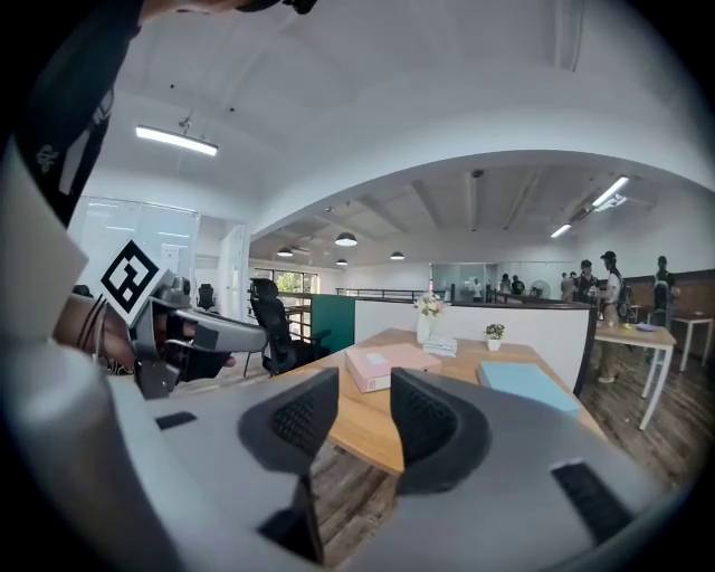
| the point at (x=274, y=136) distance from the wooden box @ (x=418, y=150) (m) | Wooden box not visible |
